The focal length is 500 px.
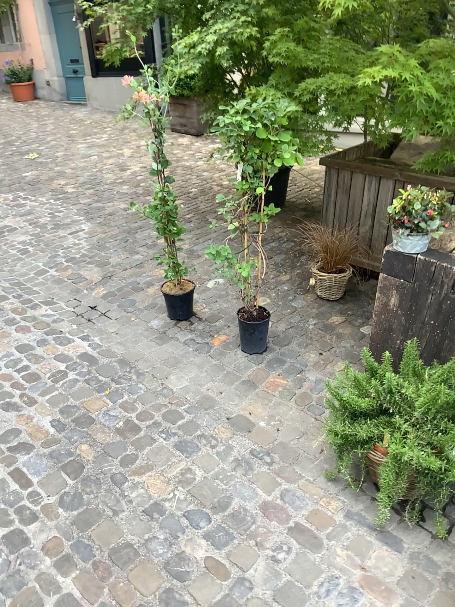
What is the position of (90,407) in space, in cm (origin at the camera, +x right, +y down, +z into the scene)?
(-63, 51, 231)

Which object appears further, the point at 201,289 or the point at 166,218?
the point at 201,289

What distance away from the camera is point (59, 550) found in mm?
1658

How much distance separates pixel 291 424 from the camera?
7.35 ft

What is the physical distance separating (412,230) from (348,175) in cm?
145

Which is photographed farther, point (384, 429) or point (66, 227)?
point (66, 227)

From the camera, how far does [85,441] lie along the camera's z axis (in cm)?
211

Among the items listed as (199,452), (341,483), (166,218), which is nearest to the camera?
(341,483)

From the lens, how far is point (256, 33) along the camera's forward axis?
10.6 feet

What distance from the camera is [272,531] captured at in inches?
67.8

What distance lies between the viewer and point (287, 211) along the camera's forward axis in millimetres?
4754

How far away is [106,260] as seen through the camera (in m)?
3.85

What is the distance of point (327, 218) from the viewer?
3.49 m

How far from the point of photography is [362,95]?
8.47 ft

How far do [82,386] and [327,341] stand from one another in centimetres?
132

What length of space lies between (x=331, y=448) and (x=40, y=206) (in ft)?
13.2

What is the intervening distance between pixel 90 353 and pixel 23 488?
93cm

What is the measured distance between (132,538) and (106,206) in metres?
3.75

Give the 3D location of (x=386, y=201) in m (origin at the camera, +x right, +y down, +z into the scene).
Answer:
(1.00, -0.60, 3.17)

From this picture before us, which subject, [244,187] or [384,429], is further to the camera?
[244,187]

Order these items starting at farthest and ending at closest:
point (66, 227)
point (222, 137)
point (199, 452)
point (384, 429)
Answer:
point (66, 227) → point (222, 137) → point (199, 452) → point (384, 429)

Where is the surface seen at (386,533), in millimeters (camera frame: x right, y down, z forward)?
(550, 814, 1733)

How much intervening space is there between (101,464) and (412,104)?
2.13 metres
